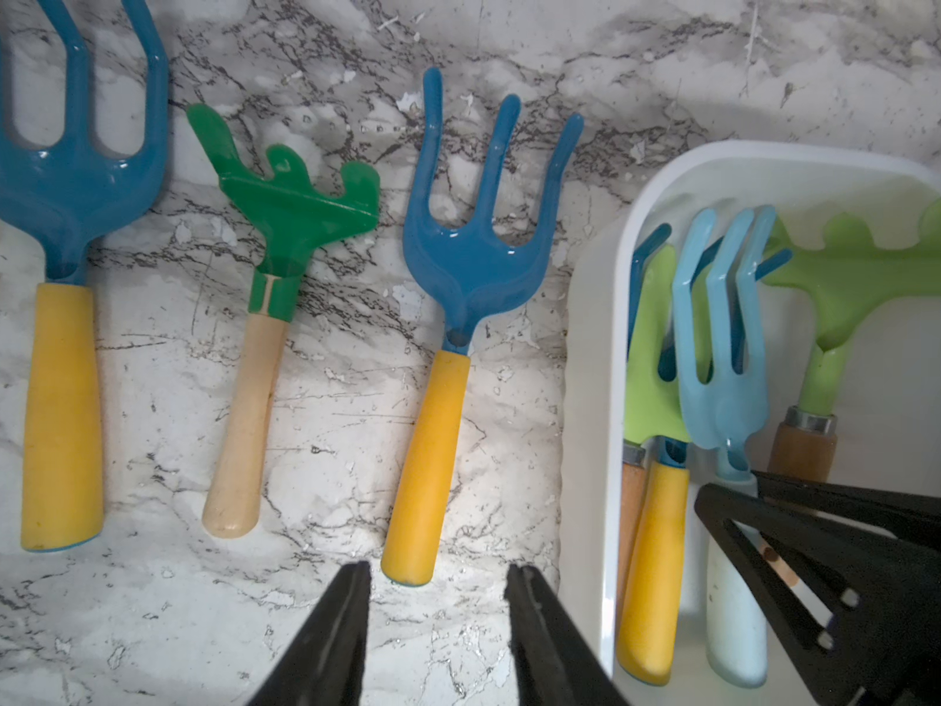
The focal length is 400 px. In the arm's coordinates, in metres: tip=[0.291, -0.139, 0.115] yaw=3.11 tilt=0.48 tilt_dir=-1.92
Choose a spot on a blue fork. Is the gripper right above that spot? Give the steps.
Blue fork: at (468, 263)
Spot straight below the gripper: (405, 472)
Offset right in the image: about 0.031 m
Offset up in the image: about 0.092 m
Image right, in the arm's axes = (cos(yaw), sin(yaw)) = (cos(3.11), sin(3.11)) = (-1.000, 0.032)
Image up, in the arm's axes = (-sin(yaw), cos(yaw)) = (-0.032, -1.000)
Move = offset right * image right + offset up * image up = 0.031 * (-1.000, 0.032) + 0.092 * (-0.032, -1.000) = (-0.034, -0.091) m
Target = tip + move = (0.291, -0.139) + (-0.034, -0.091) = (0.257, -0.230) m
Distance to move = sqrt((-0.034)^2 + (-0.091)^2) = 0.097 m
Lined up (within 0.02 m)? 0.097 >= 0.02, so no
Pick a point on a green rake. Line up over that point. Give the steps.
Green rake: at (289, 200)
Spot straight below the gripper: (405, 472)
Offset right in the image: about -0.050 m
Offset up in the image: about 0.115 m
Image right, in the arm's axes = (cos(yaw), sin(yaw)) = (cos(3.11), sin(3.11)) = (-1.000, 0.032)
Image up, in the arm's axes = (-sin(yaw), cos(yaw)) = (-0.032, -1.000)
Move = offset right * image right + offset up * image up = -0.050 * (-1.000, 0.032) + 0.115 * (-0.032, -1.000) = (0.046, -0.117) m
Target = tip + move = (0.291, -0.139) + (0.046, -0.117) = (0.337, -0.256) m
Distance to move = sqrt(0.046^2 + (-0.117)^2) = 0.126 m
Lined up to begin with (within 0.02 m)? 0.126 >= 0.02, so no
